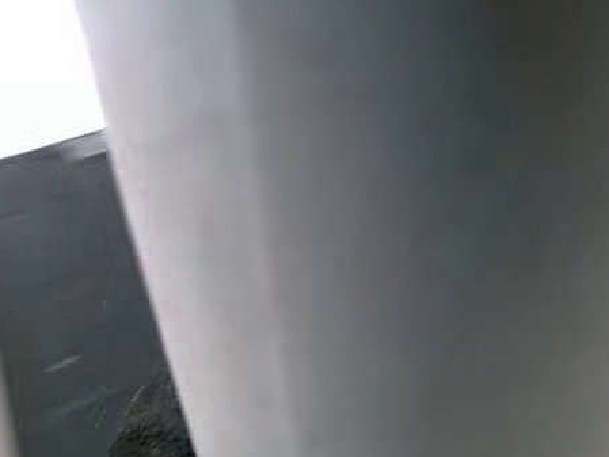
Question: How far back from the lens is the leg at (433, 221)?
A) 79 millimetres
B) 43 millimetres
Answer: B

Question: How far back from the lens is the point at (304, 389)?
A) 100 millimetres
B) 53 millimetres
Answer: B

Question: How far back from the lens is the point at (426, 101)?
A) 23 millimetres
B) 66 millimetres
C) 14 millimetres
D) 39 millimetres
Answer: D

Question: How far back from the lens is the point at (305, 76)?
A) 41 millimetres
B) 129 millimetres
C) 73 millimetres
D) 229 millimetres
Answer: A

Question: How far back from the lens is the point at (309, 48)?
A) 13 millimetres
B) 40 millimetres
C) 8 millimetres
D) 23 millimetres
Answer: B

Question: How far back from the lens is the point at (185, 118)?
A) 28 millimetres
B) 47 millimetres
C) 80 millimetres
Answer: B

